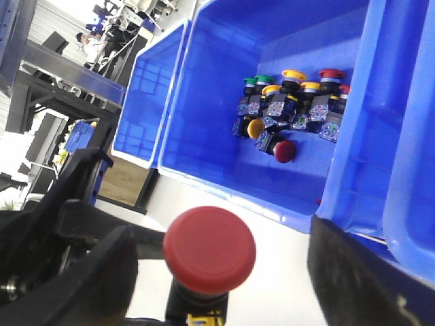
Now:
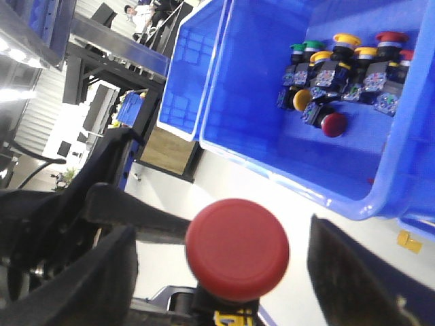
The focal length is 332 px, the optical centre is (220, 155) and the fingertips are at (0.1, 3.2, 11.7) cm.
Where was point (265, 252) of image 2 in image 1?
[235, 251]
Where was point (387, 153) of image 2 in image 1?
[332, 172]
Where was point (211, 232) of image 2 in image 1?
[187, 236]
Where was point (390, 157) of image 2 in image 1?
[335, 175]
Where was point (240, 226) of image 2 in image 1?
[212, 229]
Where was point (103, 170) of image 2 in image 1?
[72, 189]
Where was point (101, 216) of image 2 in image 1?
[74, 230]
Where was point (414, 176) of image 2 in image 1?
[356, 192]
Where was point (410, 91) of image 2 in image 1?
[349, 118]
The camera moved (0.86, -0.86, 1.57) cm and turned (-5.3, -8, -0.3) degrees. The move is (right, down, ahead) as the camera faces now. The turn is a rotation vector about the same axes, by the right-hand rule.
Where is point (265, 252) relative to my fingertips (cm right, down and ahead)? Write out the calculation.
Same point in image 1: (235, 251)
Lens distortion: small
Corrected for the turn = (235, 251) rotated by (5.3, 8, 0.3) degrees = (281, 220)
Shift in y = 220 - 252 = -32 px
Pixels from centre = 220 - 155 = 65 px
Depth = (focal length × move down - pixels from centre × move ahead) / shift = (332 × (-0.86) - 65 × 1.57) / (-32) = (-285.52 - 102.05) / (-32) = -387.57 / (-32) = 12.1 cm
Right of the camera = (x - centre x) × depth / focal length = (265 - 220) × 12.1 / 332 = 1.6 cm
Down from the camera = (y - centre y) × depth / focal length = (252 - 155) × 12.1 / 332 = 3.5 cm
From the fingertips = (right, down, depth) - fingertips = (1.6, 3.5, 12.1) - (0.1, 3.2, 11.7) = (1.5, 0.3, 0.4) cm
Between the fingers? yes
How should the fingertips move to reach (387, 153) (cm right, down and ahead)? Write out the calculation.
Same point in image 1: (332, 172)
Lens distortion: small
Corrected for the turn = (332, 172) rotated by (5.3, 8, 0.3) degrees = (386, 142)
Shift in y = 142 - 153 = -11 px
Pixels from centre = 142 - 155 = -13 px
Depth = (focal length × move down - pixels from centre × move ahead) / shift = (332 × (-0.86) - (-13) × 1.57) / (-11) = (-285.52 - (-20.41)) / (-11) = -265.11 / (-11) = 24.1 cm
Right of the camera = (x - centre x) × depth / focal length = (387 - 220) × 24.1 / 332 = 12.1 cm
Down from the camera = (y - centre y) × depth / focal length = (153 - 155) × 24.1 / 332 = -0.1 cm
From the fingertips = (right, down, depth) - fingertips = (12.1, -0.1, 24.1) - (0.1, 3.2, 11.7) = (12.0, -3.3, 12.4) cm
Between the fingers? no
